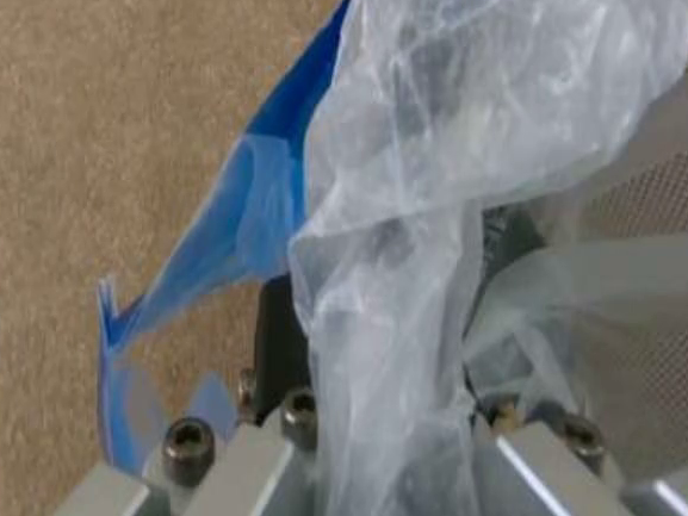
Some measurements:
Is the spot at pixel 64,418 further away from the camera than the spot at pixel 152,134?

no

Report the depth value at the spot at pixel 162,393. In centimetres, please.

36.1 centimeters

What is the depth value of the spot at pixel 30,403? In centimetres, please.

34.6 centimeters

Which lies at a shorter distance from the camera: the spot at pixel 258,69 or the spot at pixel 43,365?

the spot at pixel 43,365

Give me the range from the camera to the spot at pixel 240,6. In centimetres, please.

44.6 centimeters

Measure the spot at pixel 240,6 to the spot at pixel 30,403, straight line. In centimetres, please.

26.4 centimeters

